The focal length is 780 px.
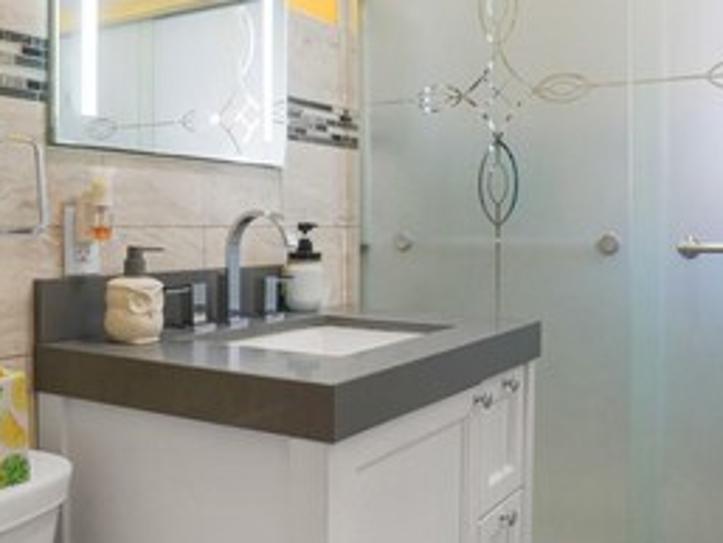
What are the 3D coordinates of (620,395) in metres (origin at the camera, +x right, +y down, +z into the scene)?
(0.63, 0.29, 1.87)

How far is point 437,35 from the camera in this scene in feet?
6.73

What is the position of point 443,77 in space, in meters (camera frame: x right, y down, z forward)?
(0.22, -0.52, 2.06)

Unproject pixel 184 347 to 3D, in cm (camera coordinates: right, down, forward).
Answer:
(-29, 12, 131)

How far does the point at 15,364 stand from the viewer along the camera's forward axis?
50.9 inches

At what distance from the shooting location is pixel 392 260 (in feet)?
7.03

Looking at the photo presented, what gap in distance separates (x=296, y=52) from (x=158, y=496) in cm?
114

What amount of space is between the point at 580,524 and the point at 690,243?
2.41 feet

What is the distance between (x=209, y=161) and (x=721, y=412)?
49.7 inches

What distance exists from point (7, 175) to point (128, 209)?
0.81 feet

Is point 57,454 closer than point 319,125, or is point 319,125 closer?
point 57,454

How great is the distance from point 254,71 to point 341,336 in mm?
628

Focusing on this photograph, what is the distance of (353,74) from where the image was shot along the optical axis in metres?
2.12

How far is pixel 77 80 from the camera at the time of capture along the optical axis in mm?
1366

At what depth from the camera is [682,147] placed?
1.76 meters

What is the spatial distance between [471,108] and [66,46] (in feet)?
3.45

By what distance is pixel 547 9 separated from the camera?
6.28 ft

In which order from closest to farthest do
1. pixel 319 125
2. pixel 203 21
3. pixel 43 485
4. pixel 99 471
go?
pixel 43 485 → pixel 99 471 → pixel 203 21 → pixel 319 125

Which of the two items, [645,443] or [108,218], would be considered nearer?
[108,218]

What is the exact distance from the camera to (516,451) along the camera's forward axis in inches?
59.4

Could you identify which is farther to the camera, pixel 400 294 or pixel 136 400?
pixel 400 294

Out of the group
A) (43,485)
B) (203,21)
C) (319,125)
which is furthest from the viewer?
(319,125)

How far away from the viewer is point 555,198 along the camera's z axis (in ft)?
6.34
